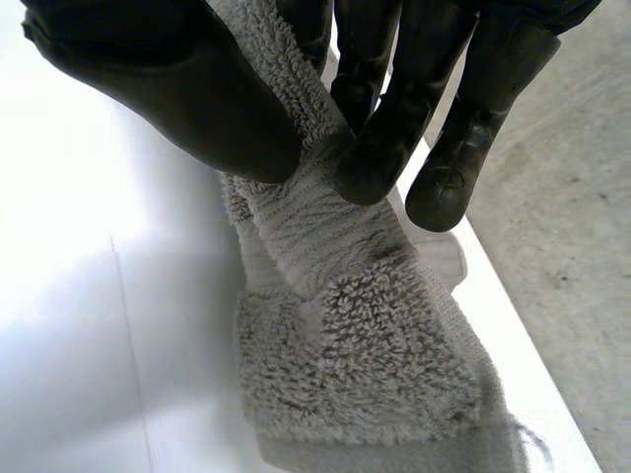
The actual distance between pixel 588,300 and pixel 575,34 is close to 14 in.
The distance between the lens and pixel 494,319 is 20 in.
The image puts pixel 588,300 at a depth of 20 in.
From pixel 508,319 to pixel 595,228 it is 6 in.
Seen from the camera, pixel 575,34 lies at a depth of 21 in.
Pixel 508,319 has a depth from the camera of 21 in.
